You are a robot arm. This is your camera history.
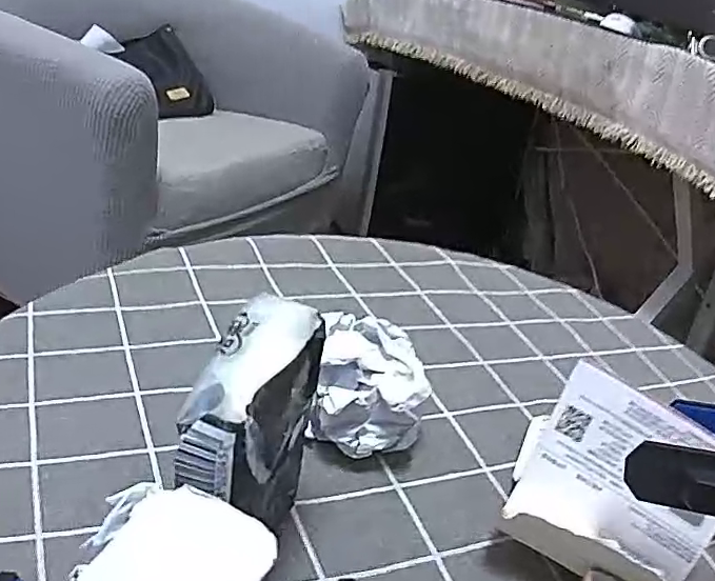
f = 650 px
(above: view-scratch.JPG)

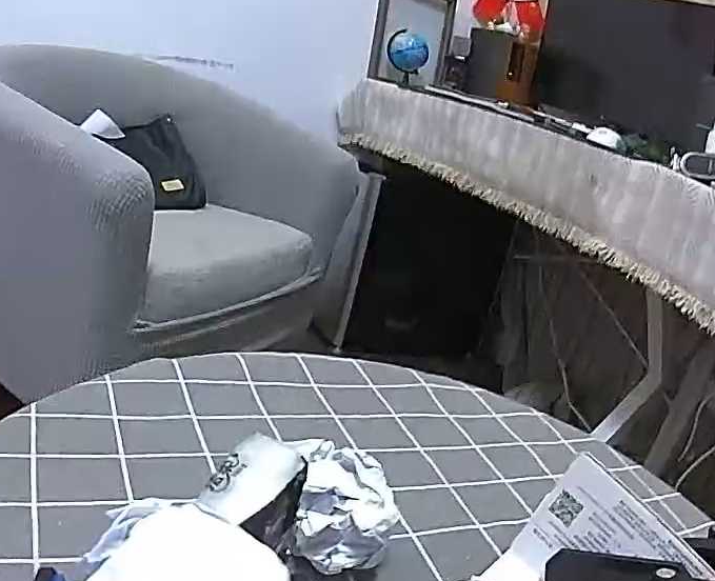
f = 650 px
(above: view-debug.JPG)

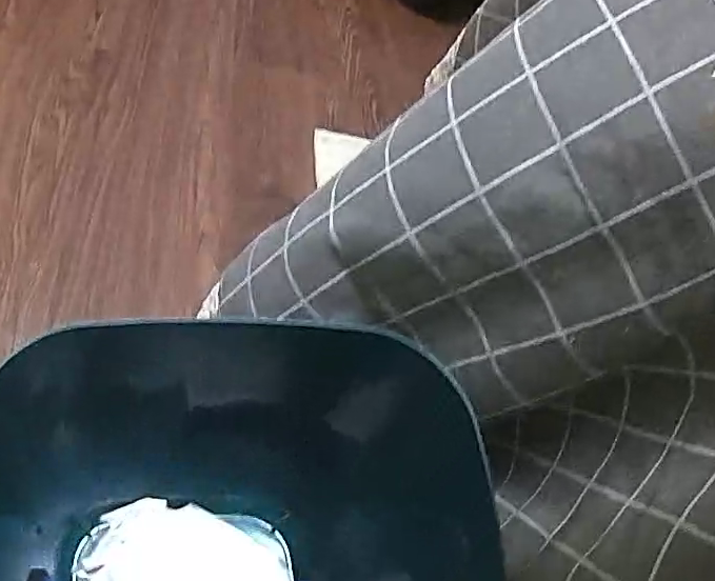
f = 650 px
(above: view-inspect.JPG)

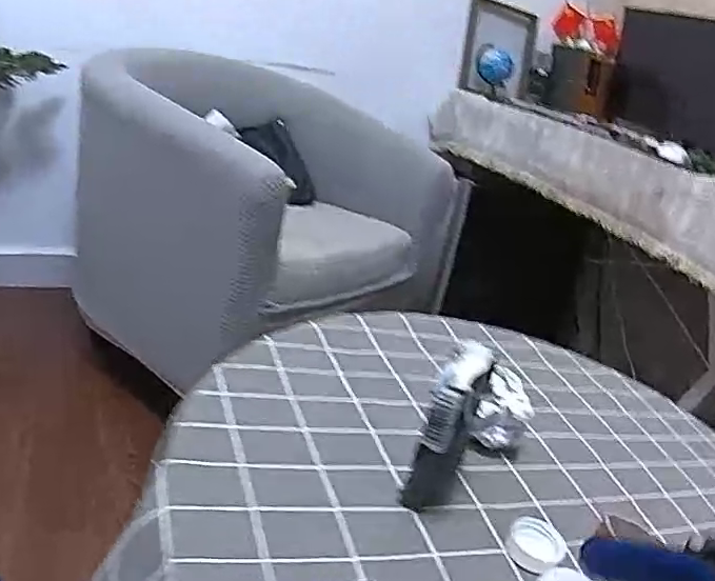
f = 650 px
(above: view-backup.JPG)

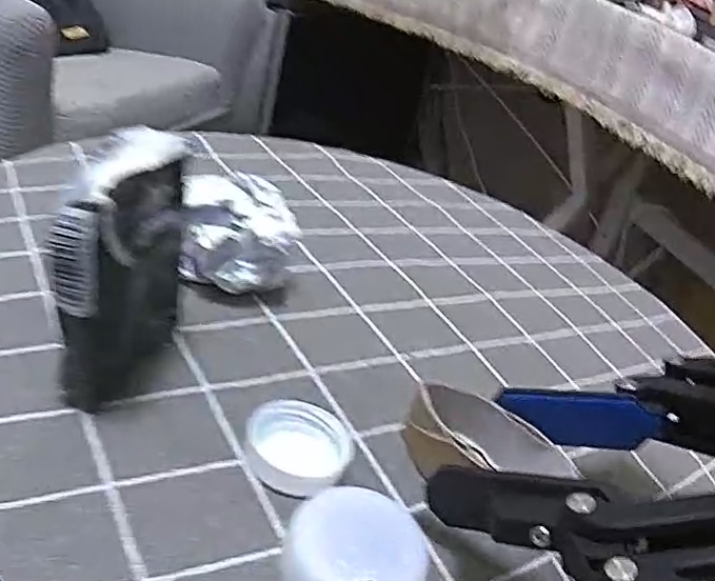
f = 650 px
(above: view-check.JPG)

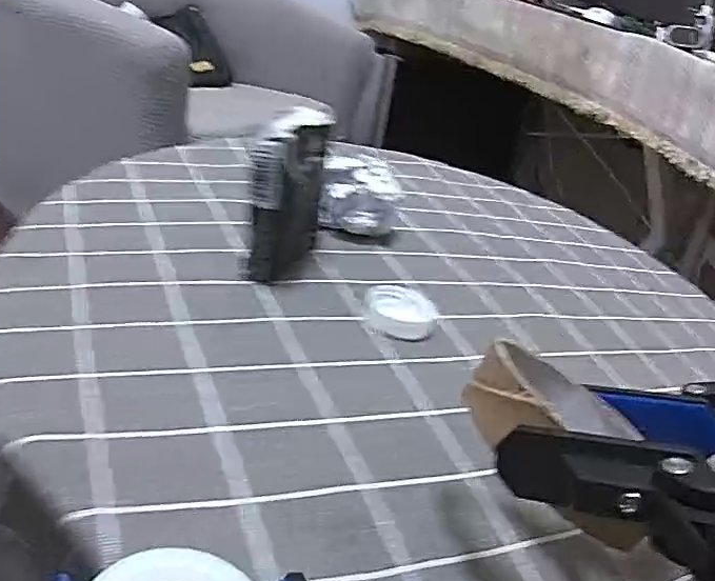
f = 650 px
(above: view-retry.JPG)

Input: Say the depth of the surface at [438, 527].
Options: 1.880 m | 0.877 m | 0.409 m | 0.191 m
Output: 0.191 m
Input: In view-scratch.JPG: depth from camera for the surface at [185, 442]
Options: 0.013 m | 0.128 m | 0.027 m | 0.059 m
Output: 0.128 m
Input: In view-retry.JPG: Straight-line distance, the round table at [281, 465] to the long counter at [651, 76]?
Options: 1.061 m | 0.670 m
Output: 1.061 m
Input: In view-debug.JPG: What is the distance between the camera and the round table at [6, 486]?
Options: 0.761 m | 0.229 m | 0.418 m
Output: 0.229 m
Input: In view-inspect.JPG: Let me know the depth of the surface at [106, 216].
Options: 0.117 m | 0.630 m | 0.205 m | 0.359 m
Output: 0.630 m
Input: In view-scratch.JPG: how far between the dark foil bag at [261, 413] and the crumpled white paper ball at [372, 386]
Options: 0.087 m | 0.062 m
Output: 0.087 m
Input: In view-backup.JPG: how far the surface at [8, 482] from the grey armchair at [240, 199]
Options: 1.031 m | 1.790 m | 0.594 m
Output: 0.594 m
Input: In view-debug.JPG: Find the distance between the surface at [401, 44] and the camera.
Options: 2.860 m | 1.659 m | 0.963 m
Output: 1.659 m
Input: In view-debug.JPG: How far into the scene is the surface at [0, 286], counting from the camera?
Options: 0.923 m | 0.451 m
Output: 0.923 m
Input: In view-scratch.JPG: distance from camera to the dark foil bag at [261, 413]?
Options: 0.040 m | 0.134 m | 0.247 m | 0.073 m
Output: 0.134 m
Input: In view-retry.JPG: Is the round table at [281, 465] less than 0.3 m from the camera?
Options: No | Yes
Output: Yes
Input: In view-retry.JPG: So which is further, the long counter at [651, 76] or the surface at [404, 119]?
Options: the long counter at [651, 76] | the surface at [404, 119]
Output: the surface at [404, 119]
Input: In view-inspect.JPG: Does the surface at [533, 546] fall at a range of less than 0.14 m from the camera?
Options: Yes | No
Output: No
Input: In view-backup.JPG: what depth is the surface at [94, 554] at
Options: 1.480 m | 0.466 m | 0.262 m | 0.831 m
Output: 0.831 m
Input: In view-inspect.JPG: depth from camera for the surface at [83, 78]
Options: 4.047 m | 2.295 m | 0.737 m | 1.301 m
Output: 0.737 m
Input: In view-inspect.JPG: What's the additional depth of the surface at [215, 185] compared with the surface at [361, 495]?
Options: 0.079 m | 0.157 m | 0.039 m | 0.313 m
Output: 0.313 m
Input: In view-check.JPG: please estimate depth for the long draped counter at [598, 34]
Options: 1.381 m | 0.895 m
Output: 0.895 m
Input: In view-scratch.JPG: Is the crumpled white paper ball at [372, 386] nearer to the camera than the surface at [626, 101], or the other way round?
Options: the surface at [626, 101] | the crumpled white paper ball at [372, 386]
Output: the crumpled white paper ball at [372, 386]
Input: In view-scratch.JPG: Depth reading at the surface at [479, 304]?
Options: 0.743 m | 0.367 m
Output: 0.367 m
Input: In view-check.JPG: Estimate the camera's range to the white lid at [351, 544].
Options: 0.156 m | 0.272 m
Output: 0.156 m
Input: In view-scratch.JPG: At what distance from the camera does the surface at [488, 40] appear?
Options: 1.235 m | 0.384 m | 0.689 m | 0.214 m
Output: 1.235 m
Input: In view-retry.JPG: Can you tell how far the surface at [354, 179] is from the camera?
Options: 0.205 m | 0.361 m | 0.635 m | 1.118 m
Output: 0.361 m
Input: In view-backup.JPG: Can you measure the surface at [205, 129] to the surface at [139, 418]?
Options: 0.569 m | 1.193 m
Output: 0.569 m
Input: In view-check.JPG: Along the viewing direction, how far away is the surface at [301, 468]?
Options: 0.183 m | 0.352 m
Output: 0.183 m
